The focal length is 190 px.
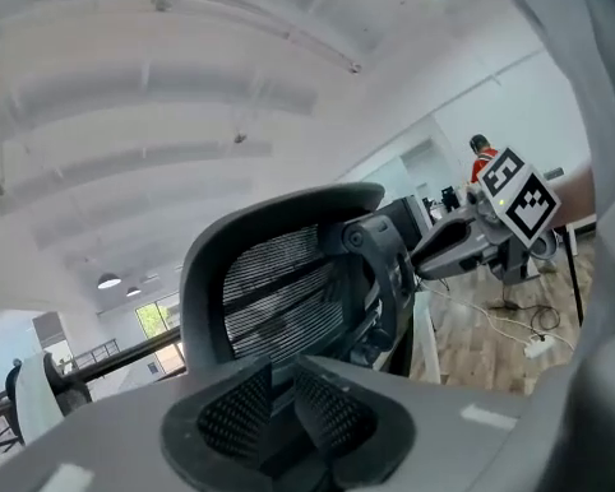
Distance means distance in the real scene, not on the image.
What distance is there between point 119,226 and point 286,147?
4.211 m

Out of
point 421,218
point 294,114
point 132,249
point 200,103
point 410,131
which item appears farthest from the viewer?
point 132,249

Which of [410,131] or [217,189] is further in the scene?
[217,189]

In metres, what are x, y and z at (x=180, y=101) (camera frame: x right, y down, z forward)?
(-1.619, -2.006, 1.934)

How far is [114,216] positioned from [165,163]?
65.87 inches

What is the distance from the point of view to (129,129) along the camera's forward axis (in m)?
1.849

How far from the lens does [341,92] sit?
9.405ft

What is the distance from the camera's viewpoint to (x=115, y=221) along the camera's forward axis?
2.958 m

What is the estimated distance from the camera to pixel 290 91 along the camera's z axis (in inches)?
107.56

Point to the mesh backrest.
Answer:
[269,273]

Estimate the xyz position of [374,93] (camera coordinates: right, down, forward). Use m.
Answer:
(1.085, -2.357, 2.558)

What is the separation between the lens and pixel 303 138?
3714mm

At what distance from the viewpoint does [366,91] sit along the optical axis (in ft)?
8.570

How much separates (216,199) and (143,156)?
88.55 inches

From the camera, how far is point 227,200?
4.970 metres

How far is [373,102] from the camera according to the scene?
2636mm

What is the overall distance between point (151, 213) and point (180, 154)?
67.07 inches

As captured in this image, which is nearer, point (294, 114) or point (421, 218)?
point (421, 218)
